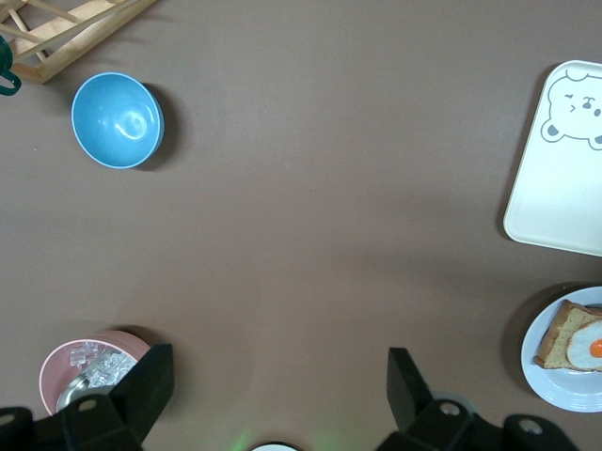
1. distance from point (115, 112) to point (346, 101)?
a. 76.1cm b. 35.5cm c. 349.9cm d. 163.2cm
b. 35.5cm
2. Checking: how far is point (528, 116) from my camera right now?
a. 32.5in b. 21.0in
b. 21.0in
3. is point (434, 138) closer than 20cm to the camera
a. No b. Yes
a. No
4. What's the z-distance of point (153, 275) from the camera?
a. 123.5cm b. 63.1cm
b. 63.1cm
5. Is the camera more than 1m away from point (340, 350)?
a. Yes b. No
b. No
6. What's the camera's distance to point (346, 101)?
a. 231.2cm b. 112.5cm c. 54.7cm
c. 54.7cm
